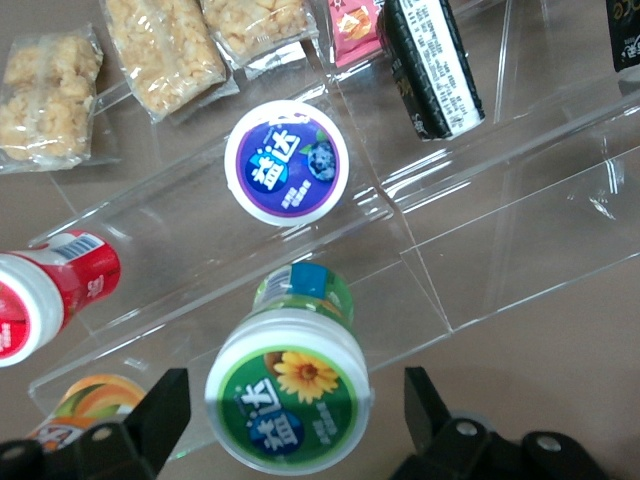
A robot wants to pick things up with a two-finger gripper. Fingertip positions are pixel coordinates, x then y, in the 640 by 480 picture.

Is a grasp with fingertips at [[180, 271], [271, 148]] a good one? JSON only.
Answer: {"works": false, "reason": "finger_hits_object"}

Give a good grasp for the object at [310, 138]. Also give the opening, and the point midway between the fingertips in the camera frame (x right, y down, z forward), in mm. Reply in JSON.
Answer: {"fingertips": [[263, 88], [320, 231]], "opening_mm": 77, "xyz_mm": [-16, -40, 196]}

